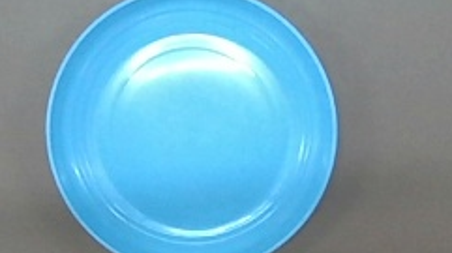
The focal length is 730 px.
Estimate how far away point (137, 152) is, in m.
0.515
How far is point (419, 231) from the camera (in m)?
0.527
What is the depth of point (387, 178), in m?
0.520
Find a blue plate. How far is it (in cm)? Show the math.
Position in the image: (192, 130)
Opposite edges: (63, 194), (320, 66)
Size in the image = √((320 - 63)² + (194 - 66)²) = 287 px
Physical size ≈ 19.5 cm
Depth = focal length × physical size / size in the image = 730 × 19.5 / 287 = 49.6 cm
